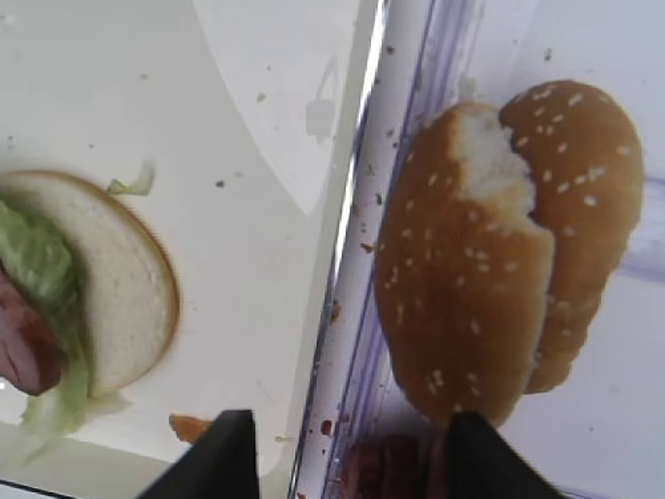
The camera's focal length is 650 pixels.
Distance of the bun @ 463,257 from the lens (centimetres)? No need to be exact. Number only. 14
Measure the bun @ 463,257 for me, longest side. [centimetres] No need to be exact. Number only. 8
